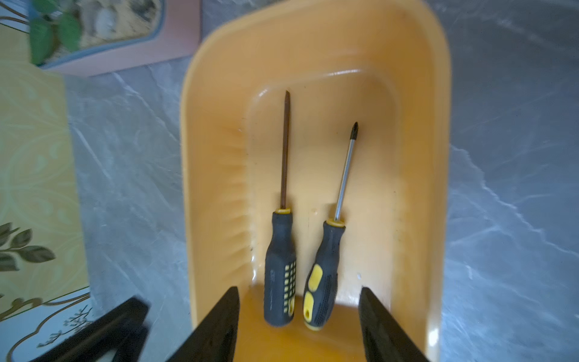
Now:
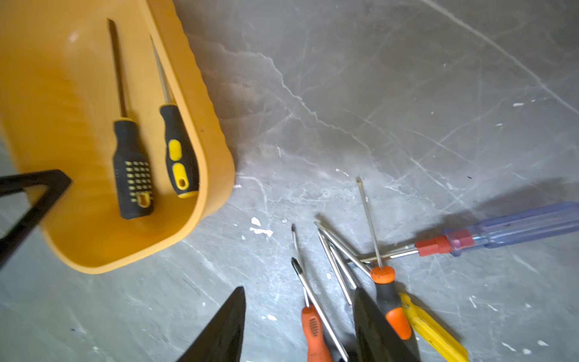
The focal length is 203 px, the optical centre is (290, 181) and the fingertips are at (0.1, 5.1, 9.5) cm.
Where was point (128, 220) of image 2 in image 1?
[272, 327]
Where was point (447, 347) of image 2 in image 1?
out of view
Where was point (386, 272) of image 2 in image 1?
out of view
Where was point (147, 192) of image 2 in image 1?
[293, 298]
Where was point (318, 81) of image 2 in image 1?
[550, 187]
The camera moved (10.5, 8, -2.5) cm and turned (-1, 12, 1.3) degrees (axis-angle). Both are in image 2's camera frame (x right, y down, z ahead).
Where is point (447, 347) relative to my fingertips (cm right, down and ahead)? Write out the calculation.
Match in image 1: out of view, so can't triangulate
Depth by eye ≈ 16.3 cm
Right of the camera ≈ 12.6 cm
Down from the camera ≈ 12.5 cm
From the fingertips = (right, down, depth) - fingertips = (12.6, 12.5, 16.3) - (0.1, 5.1, 9.5) = (12.5, 7.4, 6.8) cm
Is that point where the fingertips would close? no
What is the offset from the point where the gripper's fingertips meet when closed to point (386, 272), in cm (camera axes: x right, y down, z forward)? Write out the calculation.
Match in image 1: out of view, so can't triangulate
Depth by eye ≈ 16.3 cm
Right of the camera ≈ 7.7 cm
Down from the camera ≈ 6.8 cm
From the fingertips = (right, down, depth) - fingertips = (7.7, 6.8, 16.3) - (0.1, 5.1, 9.5) = (7.6, 1.7, 6.8) cm
Is that point where the fingertips would close? no
